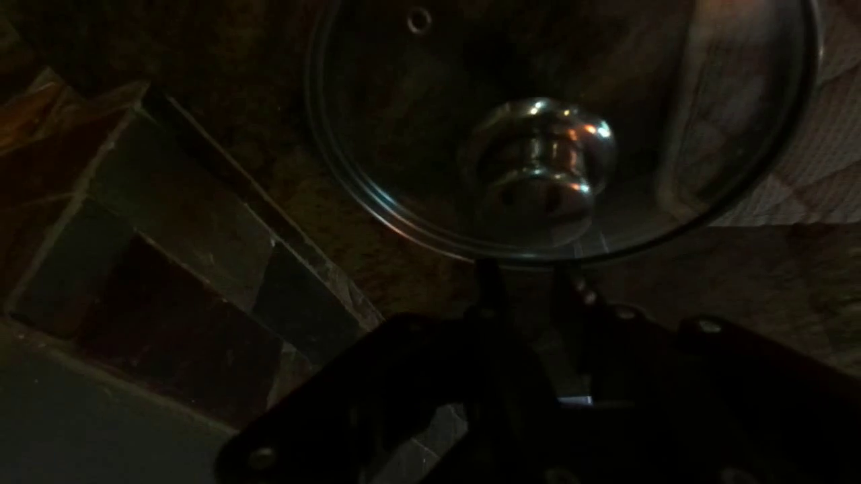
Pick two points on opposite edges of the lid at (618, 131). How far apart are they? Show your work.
Actual size: about 20.1 cm
Opposite edges: (309, 131), (792, 131)
Size in the image = 792 - 309 = 483 px
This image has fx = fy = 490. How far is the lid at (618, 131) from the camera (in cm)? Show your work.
Depth = focal length * actual size / size in the image = 490 * 20.1 / 483 = 20.4 cm
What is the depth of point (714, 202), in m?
0.229
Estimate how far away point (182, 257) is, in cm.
21.4
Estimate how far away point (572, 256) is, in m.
0.255
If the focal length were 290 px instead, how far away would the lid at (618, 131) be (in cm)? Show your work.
Depth = focal length * actual size / size in the image = 290 * 20.1 / 483 = 12.1 cm
